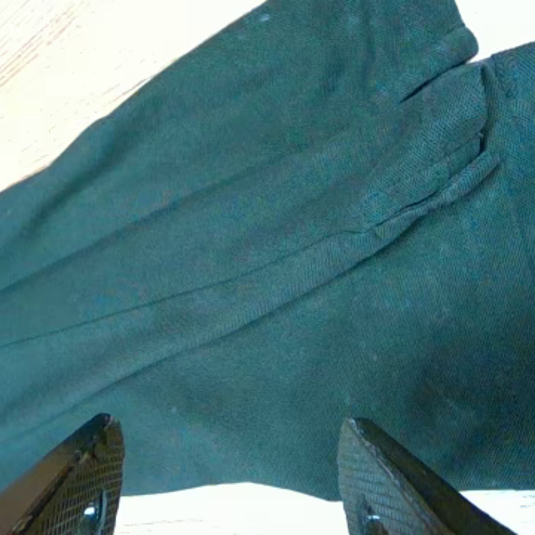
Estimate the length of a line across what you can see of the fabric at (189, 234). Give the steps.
Real size ~ 20.8 cm
Edge pixels: (179, 62), (205, 483)
Size in the image = sqrt((205 - 179)**2 + (483 - 62)**2) = 422 px
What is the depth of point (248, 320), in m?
0.225
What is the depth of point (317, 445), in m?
0.215
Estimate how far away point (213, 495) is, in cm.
24.5
